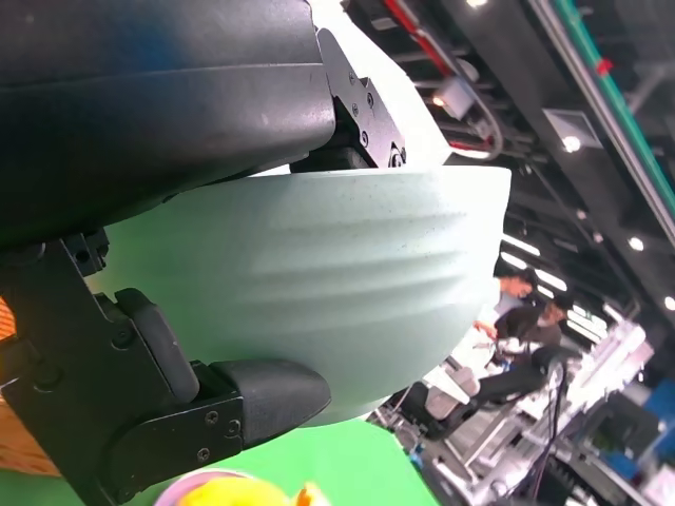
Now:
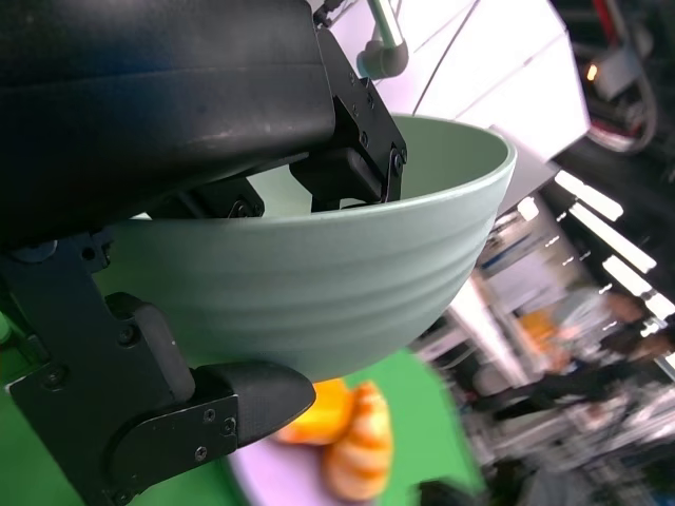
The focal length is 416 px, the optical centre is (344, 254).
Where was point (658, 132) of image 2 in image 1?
[505, 140]
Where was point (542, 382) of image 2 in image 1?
[482, 391]
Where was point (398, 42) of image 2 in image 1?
hidden
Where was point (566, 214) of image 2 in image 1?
hidden
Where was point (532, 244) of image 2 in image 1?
hidden
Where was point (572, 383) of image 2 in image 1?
[507, 383]
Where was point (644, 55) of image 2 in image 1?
[474, 81]
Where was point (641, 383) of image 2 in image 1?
[562, 361]
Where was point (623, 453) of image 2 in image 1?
[569, 432]
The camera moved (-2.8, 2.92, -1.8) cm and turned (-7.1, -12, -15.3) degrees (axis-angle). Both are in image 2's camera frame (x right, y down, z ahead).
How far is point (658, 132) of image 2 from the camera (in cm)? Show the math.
Match in image 1: (505, 140)
Lens distortion: small
Corrected for the turn = (505, 140) rotated by (7.1, 12, 15.3) degrees = (662, 133)
Disparity in x = 662 - 658 = 4 px, too small to triangulate
Depth ≈ 461.7 cm
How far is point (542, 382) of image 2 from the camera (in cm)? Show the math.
Match in image 1: (482, 391)
Lens distortion: small
Corrected for the turn = (482, 391) rotated by (7.1, 12, 15.3) degrees = (541, 390)
Disparity in y = 390 - 382 = 8 px, too small to triangulate
Depth ≈ 215.4 cm
